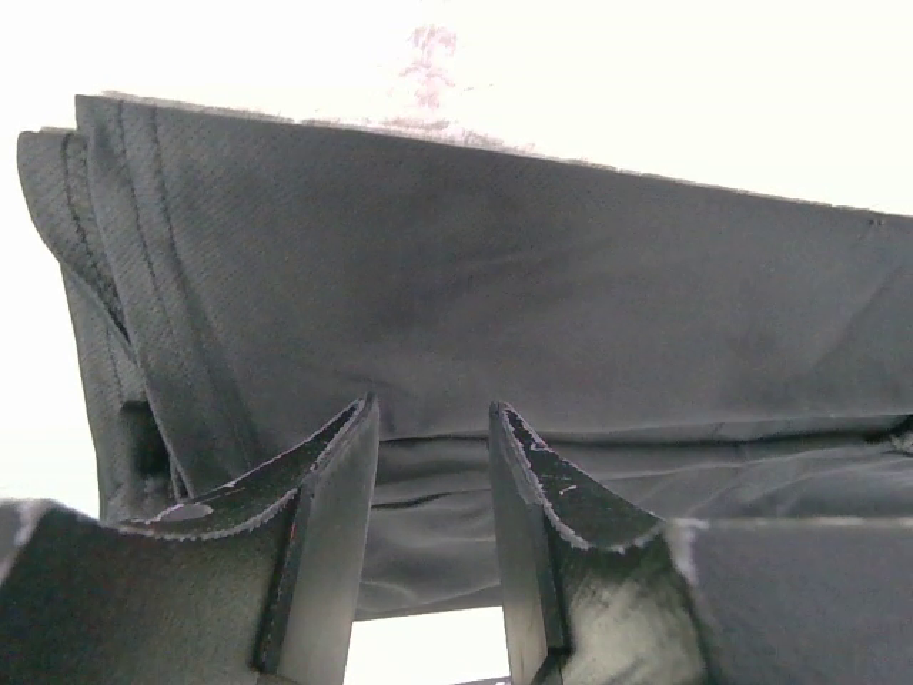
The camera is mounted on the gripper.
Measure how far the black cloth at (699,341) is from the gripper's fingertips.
12.0 centimeters.
